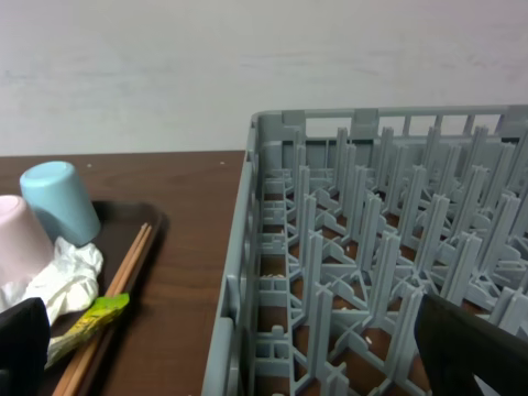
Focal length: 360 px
Seen from the wrist camera, the light-blue cup at pixel (x=53, y=188) is offset from the fingertips by 18.9 cm left.
The distance separating the pale pink cup at pixel (x=7, y=241) from the fingertips is 29.0 cm.
The axial distance from the jaws to the light-blue cup at pixel (x=53, y=188) is 26.4 cm.
